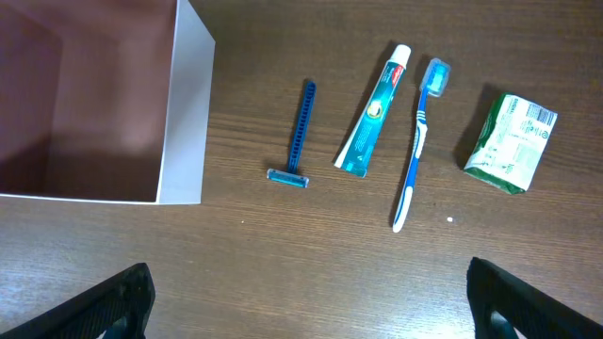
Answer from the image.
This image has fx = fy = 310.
Q: The spot occupied by the toothpaste tube at column 352, row 160 is where the blue-and-white toothbrush at column 431, row 88 needs to end up; what move in the camera's left/right, up/down and forward/back directions gets it there? Use cm. Round it. Positive means right and up and forward.
A: (-8, -8, +0)
Q: To get the green packet at column 503, row 161 onto the blue-and-white toothbrush at column 431, row 88, is the required image direction down or up?
A: up
Q: I need the green packet at column 503, row 161 at the toothpaste tube at column 352, row 160. Do I move it left or right in the picture?
A: left
Q: To reach the blue-and-white toothbrush at column 431, row 88, does the blue razor at column 287, row 177 need to go left or right, judging by the image?
A: right
Q: Which vertical direction in the image is the blue razor at column 287, row 177 from the blue-and-white toothbrush at column 431, row 88? Answer up or down.
A: down
